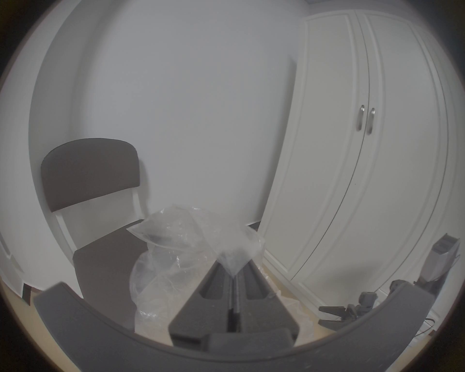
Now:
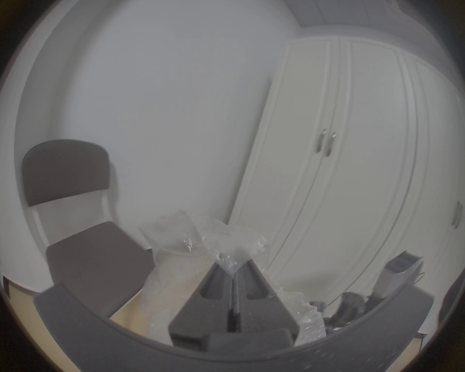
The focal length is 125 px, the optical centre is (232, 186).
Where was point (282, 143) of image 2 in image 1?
[319, 124]
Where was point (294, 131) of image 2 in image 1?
[330, 109]
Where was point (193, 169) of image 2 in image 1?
[225, 160]
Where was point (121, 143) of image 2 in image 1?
[148, 138]
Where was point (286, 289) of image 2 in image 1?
[327, 281]
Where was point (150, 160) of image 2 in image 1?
[180, 153]
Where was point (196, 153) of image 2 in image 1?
[226, 143]
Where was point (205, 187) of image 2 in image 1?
[237, 178]
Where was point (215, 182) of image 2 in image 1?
[247, 172]
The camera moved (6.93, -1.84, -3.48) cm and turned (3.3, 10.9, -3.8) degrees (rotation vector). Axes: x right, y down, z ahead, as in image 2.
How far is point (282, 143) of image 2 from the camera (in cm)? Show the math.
Match in image 1: (319, 124)
Lens distortion: too large to triangulate
Estimated depth ≈ 59.4 cm
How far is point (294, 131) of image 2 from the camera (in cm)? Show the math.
Match in image 1: (330, 109)
Lens distortion: too large to triangulate
Estimated depth ≈ 54.7 cm
